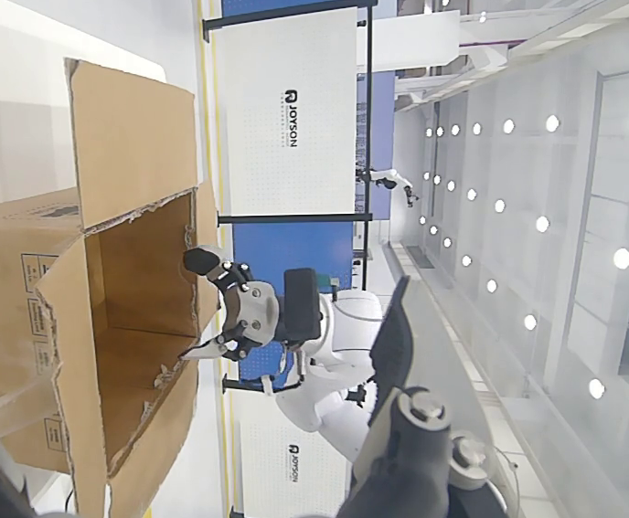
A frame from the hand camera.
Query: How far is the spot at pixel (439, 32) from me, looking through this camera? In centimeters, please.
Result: It's roughly 487.9cm from the lens.
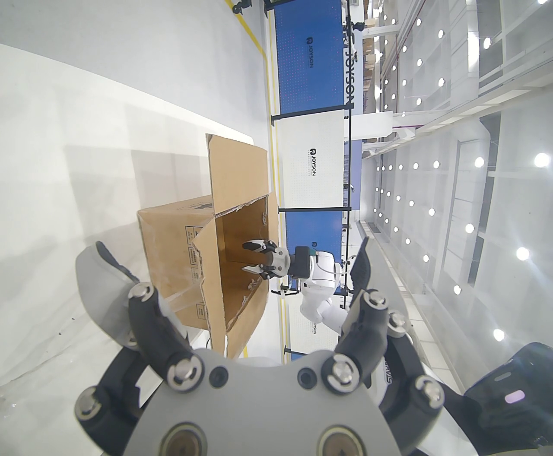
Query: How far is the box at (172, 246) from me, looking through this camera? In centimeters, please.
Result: It's roughly 36.3cm from the lens.
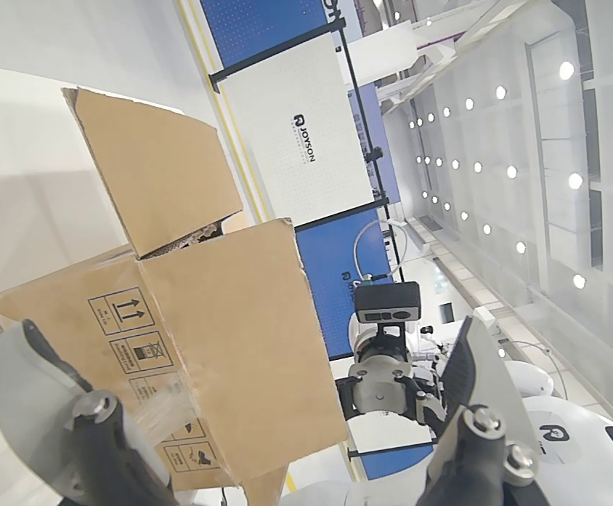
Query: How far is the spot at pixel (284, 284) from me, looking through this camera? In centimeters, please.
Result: It's roughly 27.3cm from the lens.
